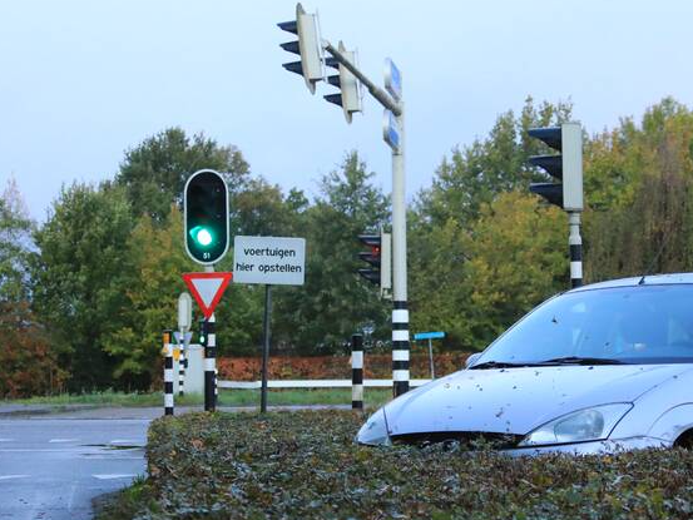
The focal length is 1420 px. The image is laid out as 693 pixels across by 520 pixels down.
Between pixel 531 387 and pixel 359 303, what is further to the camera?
pixel 359 303

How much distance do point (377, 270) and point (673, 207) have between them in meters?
21.8

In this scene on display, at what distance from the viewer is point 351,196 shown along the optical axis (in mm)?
61539

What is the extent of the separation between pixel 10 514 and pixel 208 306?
6668mm

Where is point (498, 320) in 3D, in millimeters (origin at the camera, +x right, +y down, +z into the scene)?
(6525, 2588, 60889)

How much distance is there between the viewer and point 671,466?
542cm

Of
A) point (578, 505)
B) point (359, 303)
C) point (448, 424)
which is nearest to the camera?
point (578, 505)

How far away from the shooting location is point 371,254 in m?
26.8

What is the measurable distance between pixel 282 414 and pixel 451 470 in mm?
7937

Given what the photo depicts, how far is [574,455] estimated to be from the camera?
6.01m

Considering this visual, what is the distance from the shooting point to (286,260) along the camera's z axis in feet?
57.0

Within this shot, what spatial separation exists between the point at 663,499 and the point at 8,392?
60764 millimetres

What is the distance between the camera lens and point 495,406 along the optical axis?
7.10m

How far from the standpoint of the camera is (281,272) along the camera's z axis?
56.9 ft

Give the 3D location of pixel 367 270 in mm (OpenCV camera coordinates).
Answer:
(400, 188, 26622)

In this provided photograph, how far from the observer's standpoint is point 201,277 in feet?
55.0

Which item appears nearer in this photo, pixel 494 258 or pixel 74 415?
pixel 74 415

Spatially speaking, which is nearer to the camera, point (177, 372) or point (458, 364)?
point (177, 372)

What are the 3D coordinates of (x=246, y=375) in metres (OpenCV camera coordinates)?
(-3.73, 4.30, 53.16)

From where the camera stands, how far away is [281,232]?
77.4m

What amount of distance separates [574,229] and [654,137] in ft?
153

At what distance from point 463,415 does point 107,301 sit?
2245 inches

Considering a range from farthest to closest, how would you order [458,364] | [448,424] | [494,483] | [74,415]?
1. [458,364]
2. [74,415]
3. [448,424]
4. [494,483]
